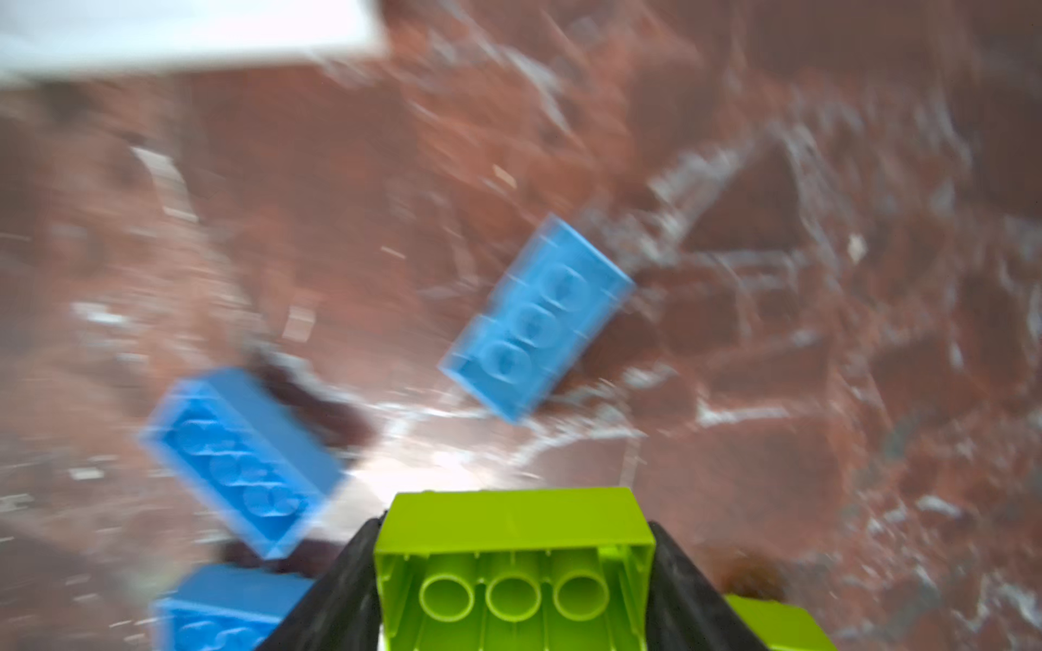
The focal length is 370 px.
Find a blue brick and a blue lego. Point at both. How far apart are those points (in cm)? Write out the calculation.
Blue brick: pixel (226, 608), depth ≈ 14.5 cm
Blue lego: pixel (559, 294), depth ≈ 12.7 cm
Difference across the image ≈ 17.3 cm
Depth difference = 14.5 - 12.7 = 1.8 cm
Straight-line distance = √(difference across the image² + depth difference²) = √(17.3² + 1.8²) = 17.4 cm
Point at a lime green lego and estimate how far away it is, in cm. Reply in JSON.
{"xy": [512, 570], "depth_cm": 8.2}
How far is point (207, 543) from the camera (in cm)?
16.9
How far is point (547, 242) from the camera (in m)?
0.124
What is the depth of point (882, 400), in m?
0.135
